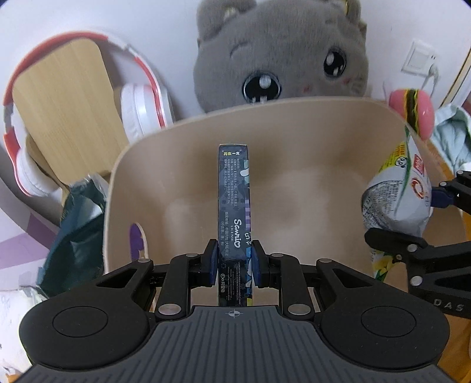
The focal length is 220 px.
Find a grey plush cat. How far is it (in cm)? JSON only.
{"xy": [272, 49], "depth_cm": 19.2}
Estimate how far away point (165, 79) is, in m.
0.253
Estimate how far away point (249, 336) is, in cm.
5.0
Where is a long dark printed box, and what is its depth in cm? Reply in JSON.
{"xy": [234, 269], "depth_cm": 12.8}
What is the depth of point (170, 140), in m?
0.185
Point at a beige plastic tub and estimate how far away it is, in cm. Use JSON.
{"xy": [316, 152], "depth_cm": 25.2}
